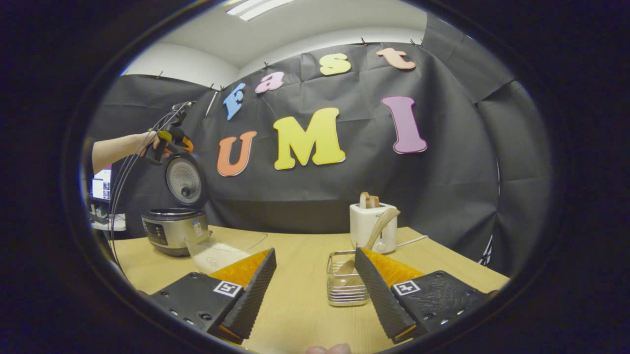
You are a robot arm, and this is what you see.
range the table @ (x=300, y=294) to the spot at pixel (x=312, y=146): 68.1 cm
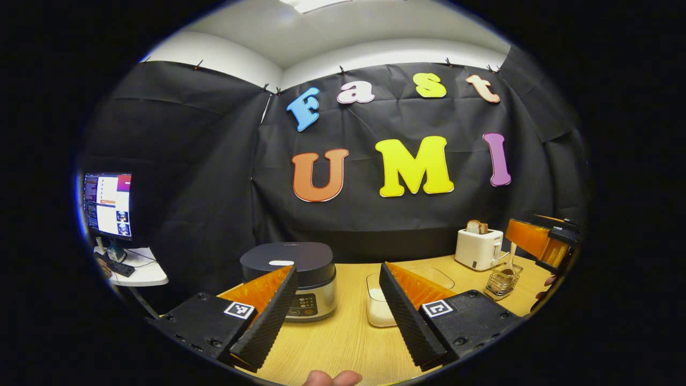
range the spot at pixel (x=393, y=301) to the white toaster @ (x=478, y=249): 55.1 cm
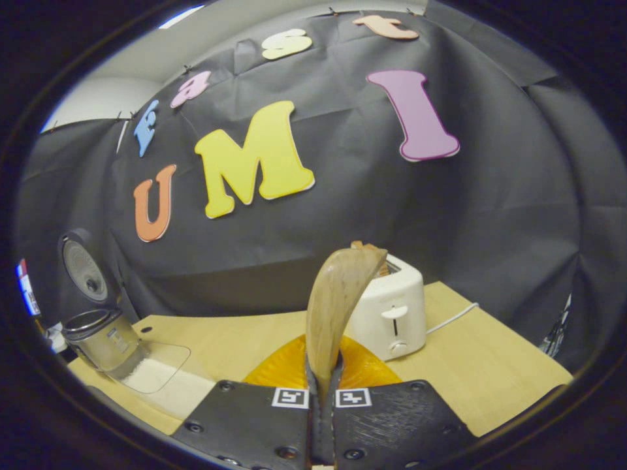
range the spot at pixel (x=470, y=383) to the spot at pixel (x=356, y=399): 29.6 cm
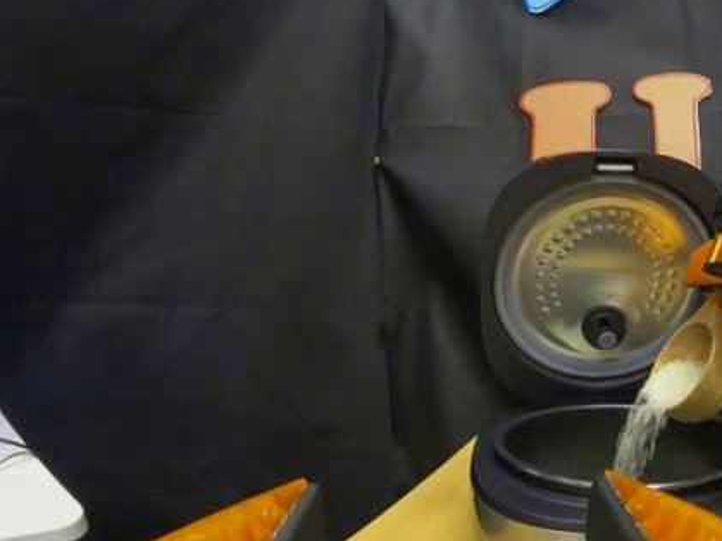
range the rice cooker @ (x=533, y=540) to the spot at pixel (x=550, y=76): 83.9 cm
